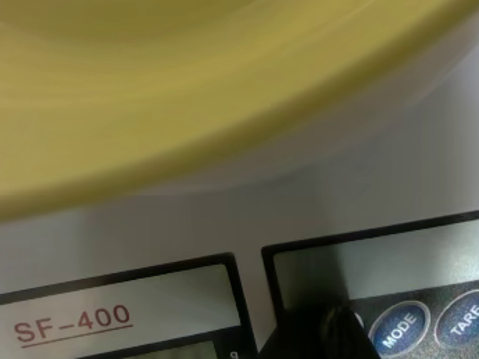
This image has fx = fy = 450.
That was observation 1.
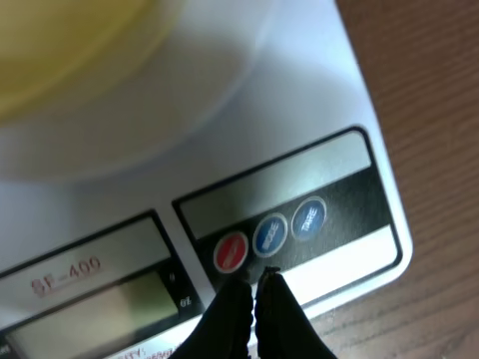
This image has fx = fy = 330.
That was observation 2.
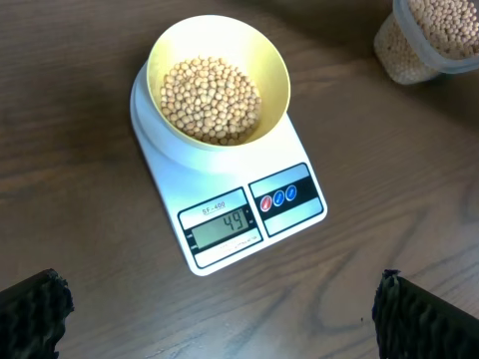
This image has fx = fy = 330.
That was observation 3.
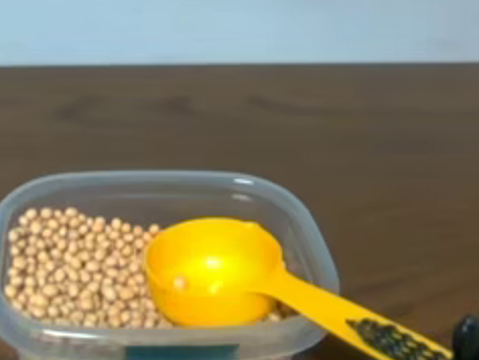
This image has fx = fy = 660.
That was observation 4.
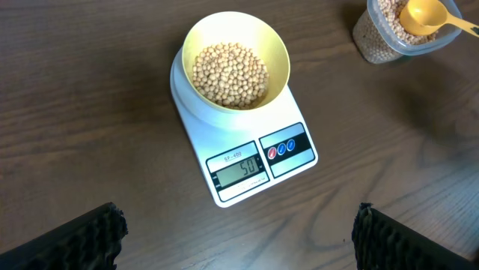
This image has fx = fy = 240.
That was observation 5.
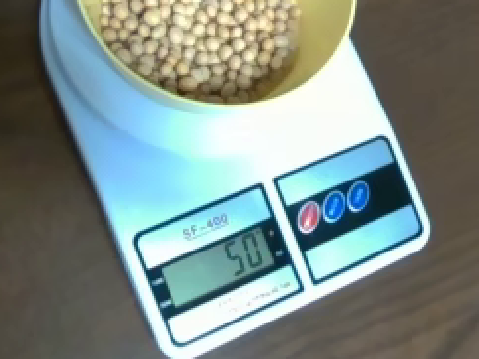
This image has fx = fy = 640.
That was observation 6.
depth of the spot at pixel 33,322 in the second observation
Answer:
Maybe 100 mm.
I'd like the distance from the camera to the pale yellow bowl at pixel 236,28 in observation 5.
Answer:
About 291 mm.
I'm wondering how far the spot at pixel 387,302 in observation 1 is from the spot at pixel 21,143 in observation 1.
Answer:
Roughly 71 mm in a straight line.
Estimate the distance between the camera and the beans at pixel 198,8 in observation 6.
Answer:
Looks like 291 mm.
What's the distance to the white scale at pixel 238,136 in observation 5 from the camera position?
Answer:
About 304 mm.
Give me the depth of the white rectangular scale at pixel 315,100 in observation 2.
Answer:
96 mm.
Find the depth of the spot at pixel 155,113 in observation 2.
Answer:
About 90 mm.
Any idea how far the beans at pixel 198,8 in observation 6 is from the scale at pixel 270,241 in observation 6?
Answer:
Close to 114 mm.
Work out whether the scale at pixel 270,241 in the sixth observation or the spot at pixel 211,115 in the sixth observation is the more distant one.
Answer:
The more distant is the scale at pixel 270,241 in the sixth observation.
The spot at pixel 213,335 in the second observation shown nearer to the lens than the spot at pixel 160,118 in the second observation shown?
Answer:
Yes.
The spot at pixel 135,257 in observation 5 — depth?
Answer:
Around 268 mm.
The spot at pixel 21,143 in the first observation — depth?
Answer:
Close to 82 mm.
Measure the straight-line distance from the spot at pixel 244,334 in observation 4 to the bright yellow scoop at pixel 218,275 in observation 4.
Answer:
Estimated: 48 mm.
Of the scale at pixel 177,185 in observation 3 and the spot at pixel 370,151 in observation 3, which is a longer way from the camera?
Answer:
The more distant is the spot at pixel 370,151 in observation 3.
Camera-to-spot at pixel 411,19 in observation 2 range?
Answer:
119 mm from the camera.
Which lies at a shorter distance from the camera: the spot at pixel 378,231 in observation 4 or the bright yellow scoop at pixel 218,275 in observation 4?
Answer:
The bright yellow scoop at pixel 218,275 in observation 4 sits closer.
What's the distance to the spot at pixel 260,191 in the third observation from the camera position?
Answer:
Estimated at 314 mm.
